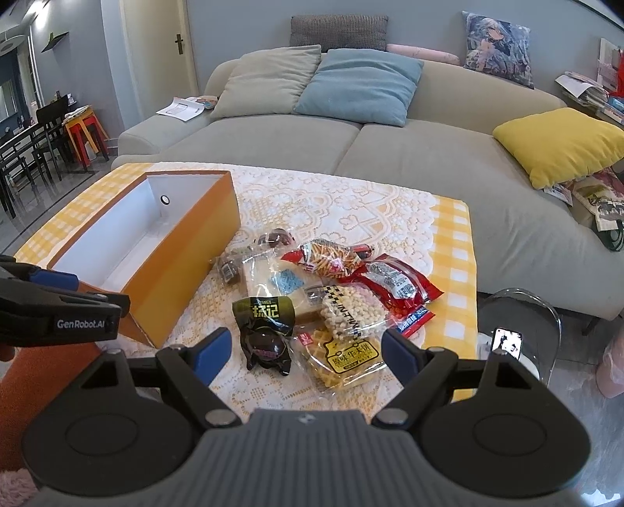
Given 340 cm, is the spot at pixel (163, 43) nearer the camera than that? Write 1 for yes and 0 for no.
1
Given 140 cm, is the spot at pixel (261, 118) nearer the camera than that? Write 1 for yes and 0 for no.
1
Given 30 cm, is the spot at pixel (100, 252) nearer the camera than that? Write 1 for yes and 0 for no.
0
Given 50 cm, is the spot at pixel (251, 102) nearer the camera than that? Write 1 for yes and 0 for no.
0
